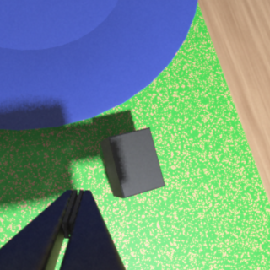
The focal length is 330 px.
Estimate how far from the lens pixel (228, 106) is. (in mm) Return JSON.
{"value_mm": 240}
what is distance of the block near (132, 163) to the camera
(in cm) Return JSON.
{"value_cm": 18.6}
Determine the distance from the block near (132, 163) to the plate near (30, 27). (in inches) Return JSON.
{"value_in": 4.2}
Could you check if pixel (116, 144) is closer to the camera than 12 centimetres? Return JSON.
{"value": false}
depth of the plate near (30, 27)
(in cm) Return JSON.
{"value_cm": 20.5}
